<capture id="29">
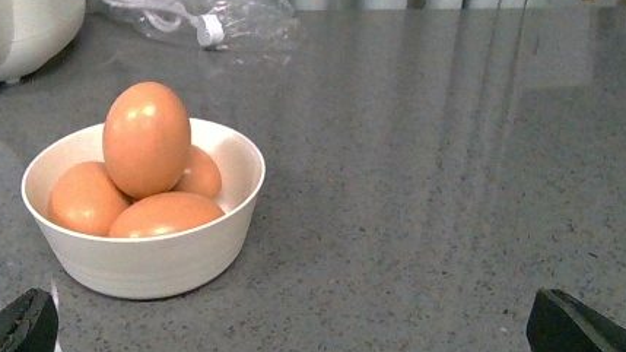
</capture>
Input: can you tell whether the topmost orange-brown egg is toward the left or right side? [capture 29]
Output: left
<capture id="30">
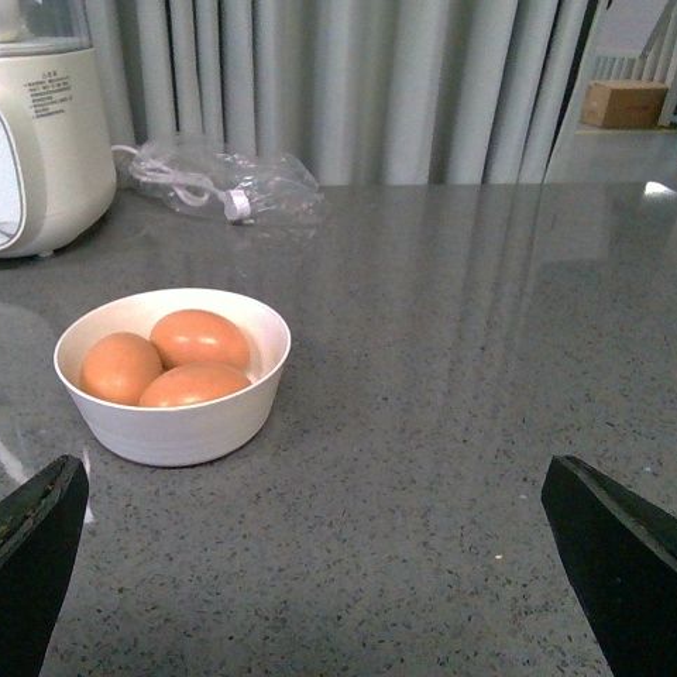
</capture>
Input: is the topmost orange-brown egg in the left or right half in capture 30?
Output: left
